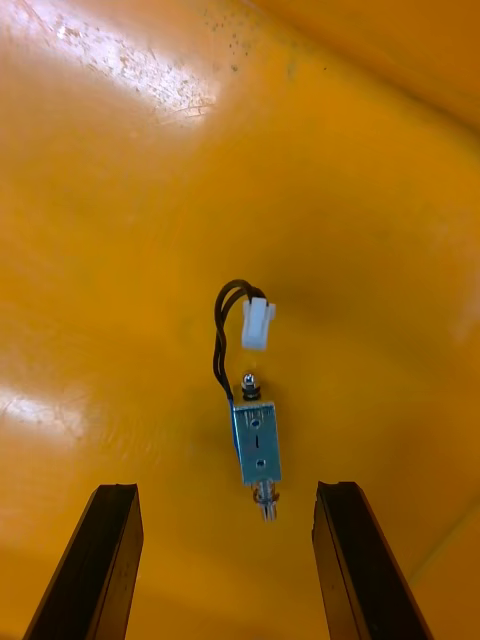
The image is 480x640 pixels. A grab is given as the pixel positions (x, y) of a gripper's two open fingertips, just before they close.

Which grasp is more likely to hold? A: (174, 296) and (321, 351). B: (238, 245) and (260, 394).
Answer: A

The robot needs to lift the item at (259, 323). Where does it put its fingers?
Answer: [[208, 294], [300, 330]]

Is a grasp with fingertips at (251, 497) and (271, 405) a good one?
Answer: No

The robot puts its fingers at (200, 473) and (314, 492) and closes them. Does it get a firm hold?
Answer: Yes

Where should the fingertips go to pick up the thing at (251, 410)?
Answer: [[209, 452], [307, 433]]

